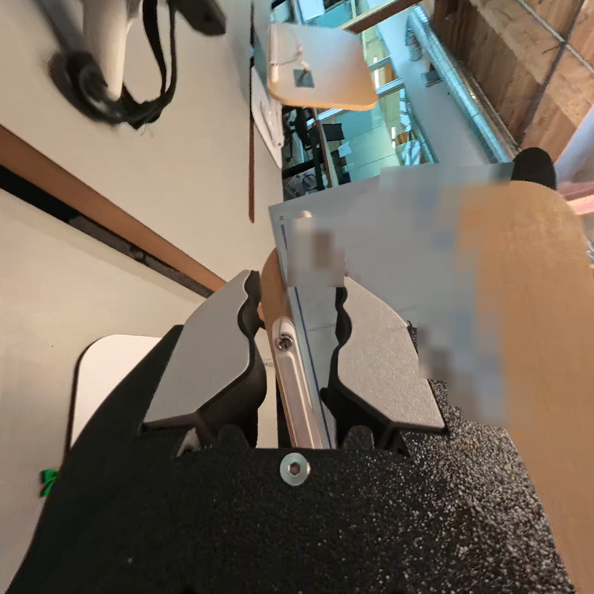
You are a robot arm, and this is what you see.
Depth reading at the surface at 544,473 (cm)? 17.8 cm
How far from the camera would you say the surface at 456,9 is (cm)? 413.5 cm
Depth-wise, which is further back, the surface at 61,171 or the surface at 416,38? The surface at 416,38
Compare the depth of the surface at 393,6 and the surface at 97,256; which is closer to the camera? The surface at 97,256
